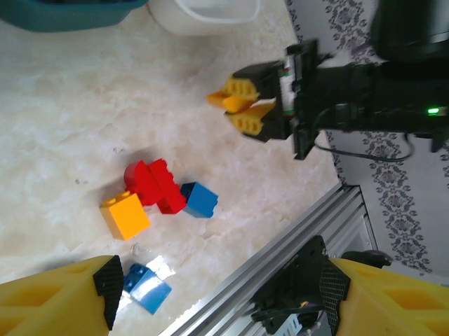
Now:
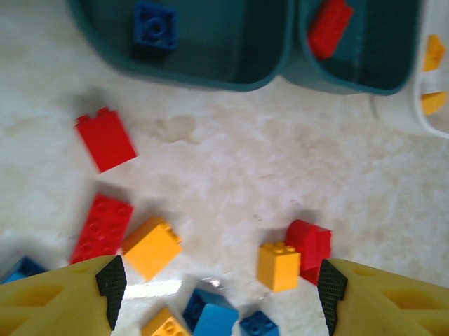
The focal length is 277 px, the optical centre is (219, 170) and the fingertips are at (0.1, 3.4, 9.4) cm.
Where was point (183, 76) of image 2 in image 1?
out of view
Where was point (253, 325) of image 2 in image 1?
[127, 279]
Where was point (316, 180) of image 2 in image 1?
[131, 119]
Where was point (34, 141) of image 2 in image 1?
out of view
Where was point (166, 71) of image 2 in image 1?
out of view
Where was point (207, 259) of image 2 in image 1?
[40, 246]
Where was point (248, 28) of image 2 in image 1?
out of view
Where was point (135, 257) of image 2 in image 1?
out of view
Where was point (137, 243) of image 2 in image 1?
out of view
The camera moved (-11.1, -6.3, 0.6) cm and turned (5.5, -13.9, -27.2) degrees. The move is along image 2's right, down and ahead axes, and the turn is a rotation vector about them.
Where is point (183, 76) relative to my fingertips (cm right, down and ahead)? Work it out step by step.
Same point in image 1: out of view, so can't triangulate
Estimated depth ≈ 18.9 cm
Right of the camera = (x - centre x) · depth / focal length = (183 - 219) · 18.9 / 277 = -2.5 cm
Down from the camera = (y - centre y) · depth / focal length = (76 - 170) · 18.9 / 277 = -6.4 cm
From the fingertips = (right, down, depth) - fingertips = (-2.5, -6.4, 18.9) - (0.1, 3.4, 9.4) = (-2.6, -9.8, 9.5) cm
Would closing now pinch that exact spot? no
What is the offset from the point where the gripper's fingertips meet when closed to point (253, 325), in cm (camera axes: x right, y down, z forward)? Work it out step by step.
Same point in image 1: (127, 279)
Lens distortion: small
With the camera's turn undone = (127, 279) rotated by (-5.5, 13.9, 27.2) degrees = (150, 263)
Parallax in x = 150 - 253 = -103 px
Pixels from centre = 150 - 219 = -69 px
Depth = (focal length · move right - pixels from centre · move ahead) / parallax = (277 · (-11.1) - (-69) · 0.6) / (-103) = (-3074.7 - (-41.4)) / (-103) = -3033.3 / (-103) = 29.4 cm
Right of the camera = (x - centre x) · depth / focal length = (253 - 219) · 29.4 / 277 = 3.6 cm
Down from the camera = (y - centre y) · depth / focal length = (325 - 170) · 29.4 / 277 = 16.5 cm
From the fingertips = (right, down, depth) - fingertips = (3.6, 16.5, 29.4) - (0.1, 3.4, 9.4) = (3.5, 13.1, 20.0) cm
Would closing now pinch that exact spot? no
